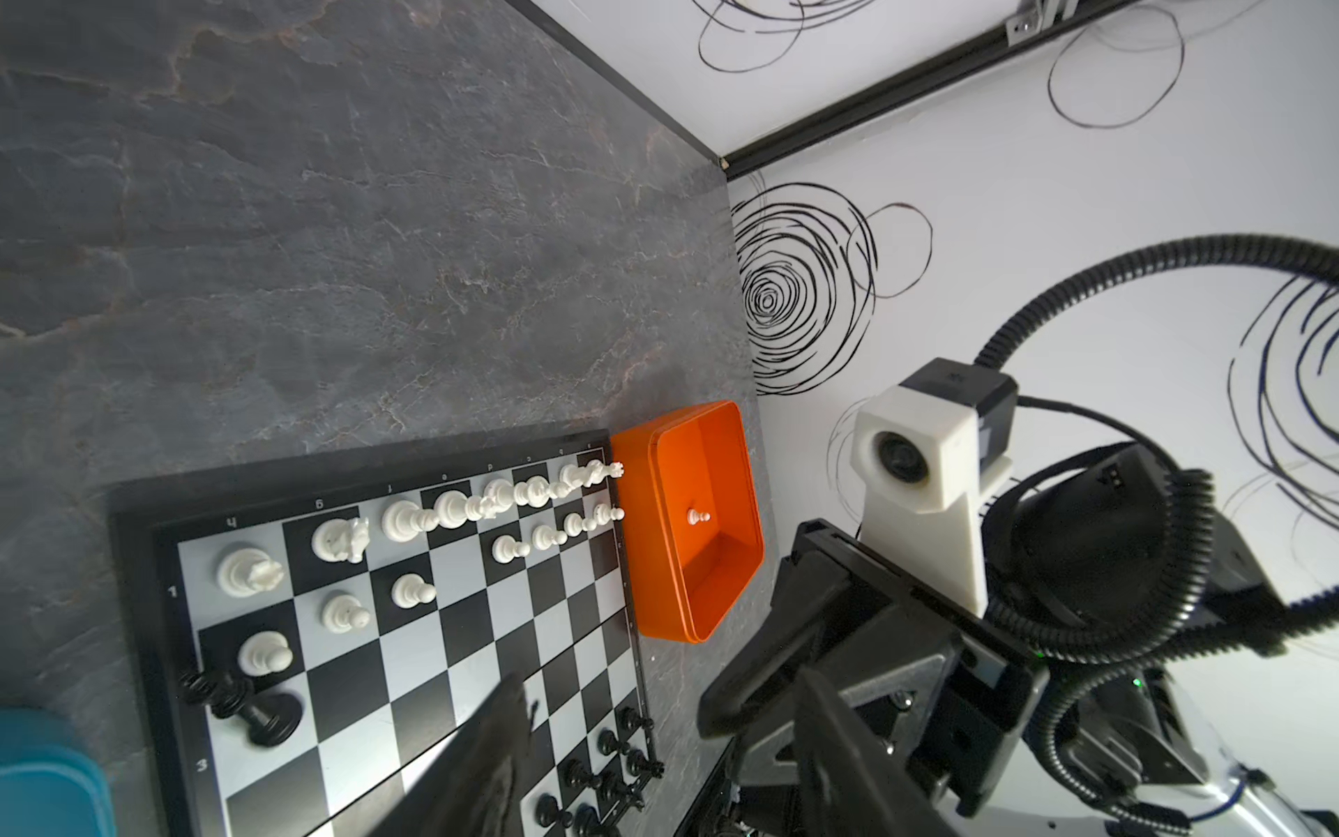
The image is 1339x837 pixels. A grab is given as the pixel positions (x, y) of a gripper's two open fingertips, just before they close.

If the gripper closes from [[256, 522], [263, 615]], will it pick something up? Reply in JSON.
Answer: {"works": true}

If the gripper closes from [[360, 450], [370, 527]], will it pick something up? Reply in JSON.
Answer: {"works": false, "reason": "misses"}

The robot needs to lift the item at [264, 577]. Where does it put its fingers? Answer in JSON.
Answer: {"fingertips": [[202, 578], [291, 566]]}

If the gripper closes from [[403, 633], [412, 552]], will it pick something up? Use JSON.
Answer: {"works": true}

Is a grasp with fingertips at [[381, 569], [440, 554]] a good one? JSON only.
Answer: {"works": false, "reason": "slips"}

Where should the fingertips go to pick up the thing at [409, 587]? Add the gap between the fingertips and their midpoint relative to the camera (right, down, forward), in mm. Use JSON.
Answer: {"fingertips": [[396, 630], [417, 555]], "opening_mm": 35, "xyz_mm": [-134, 80, 243]}

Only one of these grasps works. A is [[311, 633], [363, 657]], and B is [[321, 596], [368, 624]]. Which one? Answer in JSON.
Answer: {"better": "B", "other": "slips"}

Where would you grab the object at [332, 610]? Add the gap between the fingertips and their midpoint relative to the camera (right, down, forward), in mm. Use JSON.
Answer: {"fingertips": [[314, 594], [372, 630]], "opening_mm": 32, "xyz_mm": [-150, 81, 218]}

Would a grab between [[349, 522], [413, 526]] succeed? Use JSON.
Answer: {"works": false, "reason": "finger_hits_object"}

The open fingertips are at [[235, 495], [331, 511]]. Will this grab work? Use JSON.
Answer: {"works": false, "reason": "finger_hits_object"}

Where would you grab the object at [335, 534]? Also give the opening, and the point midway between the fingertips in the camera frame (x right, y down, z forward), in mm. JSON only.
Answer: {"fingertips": [[295, 547], [371, 534]], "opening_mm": 31, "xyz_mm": [-153, 49, 217]}

